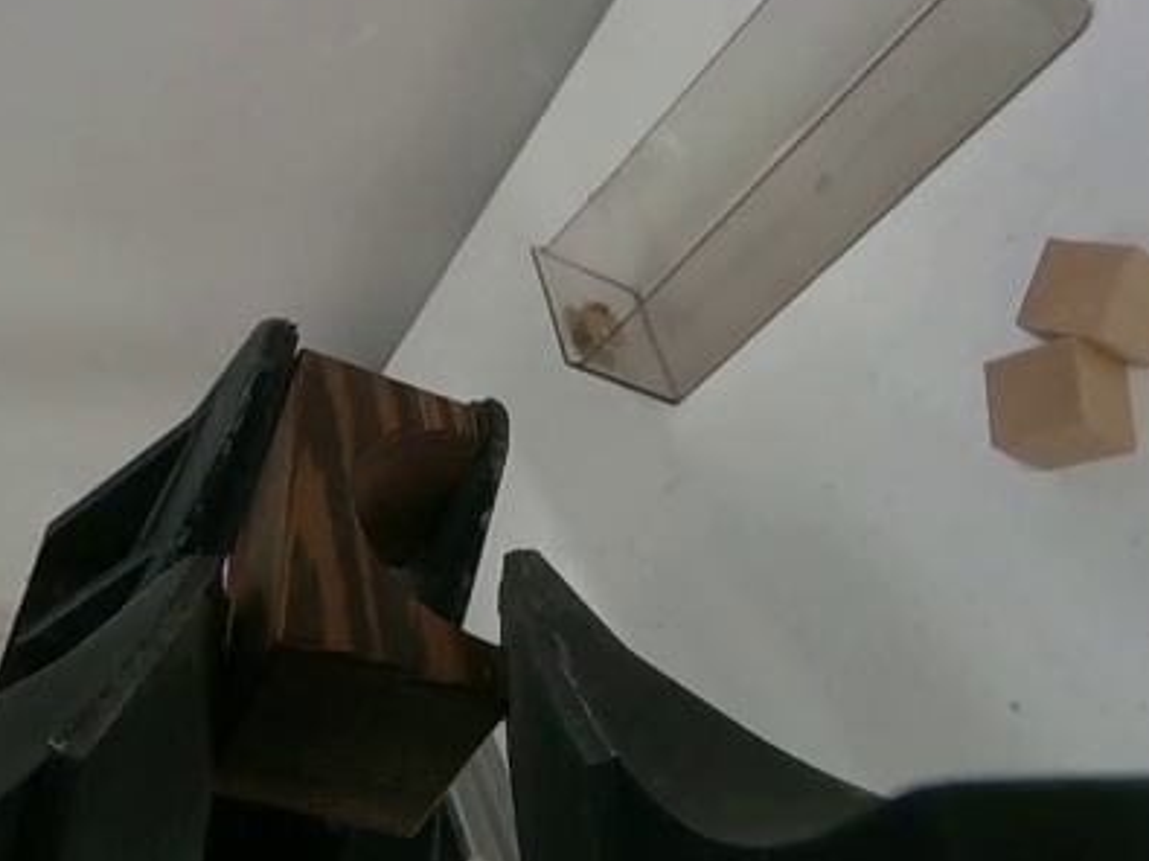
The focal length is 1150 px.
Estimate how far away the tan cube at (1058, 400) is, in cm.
35.8
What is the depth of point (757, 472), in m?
0.47
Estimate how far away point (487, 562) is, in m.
0.62
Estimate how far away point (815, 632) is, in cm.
42.7
